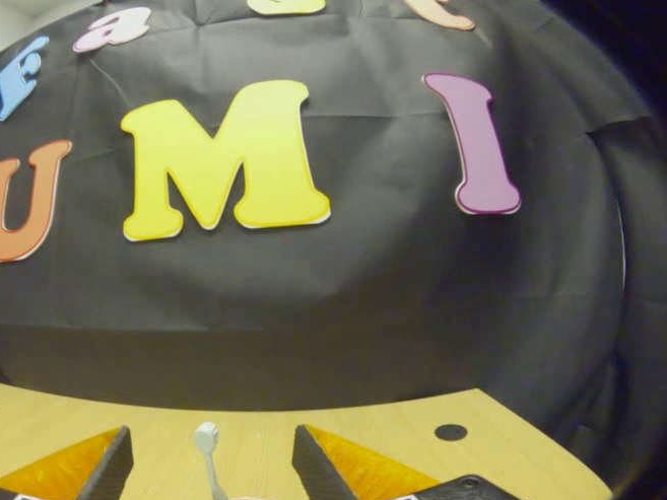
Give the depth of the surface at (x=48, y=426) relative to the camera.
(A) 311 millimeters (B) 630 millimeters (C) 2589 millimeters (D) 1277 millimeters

A

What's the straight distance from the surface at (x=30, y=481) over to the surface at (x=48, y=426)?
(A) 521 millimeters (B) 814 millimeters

A

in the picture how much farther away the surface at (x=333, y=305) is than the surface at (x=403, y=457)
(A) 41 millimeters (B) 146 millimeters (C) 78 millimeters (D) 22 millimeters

B

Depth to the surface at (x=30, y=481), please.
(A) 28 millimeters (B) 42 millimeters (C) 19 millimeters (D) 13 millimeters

B

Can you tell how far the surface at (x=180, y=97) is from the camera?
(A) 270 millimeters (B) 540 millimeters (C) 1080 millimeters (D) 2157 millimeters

B

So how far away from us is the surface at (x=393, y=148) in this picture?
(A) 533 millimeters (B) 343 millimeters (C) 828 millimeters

A

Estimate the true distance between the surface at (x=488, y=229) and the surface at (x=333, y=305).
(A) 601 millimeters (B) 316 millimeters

B

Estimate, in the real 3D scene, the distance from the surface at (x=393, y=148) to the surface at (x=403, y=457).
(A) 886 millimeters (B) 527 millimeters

B

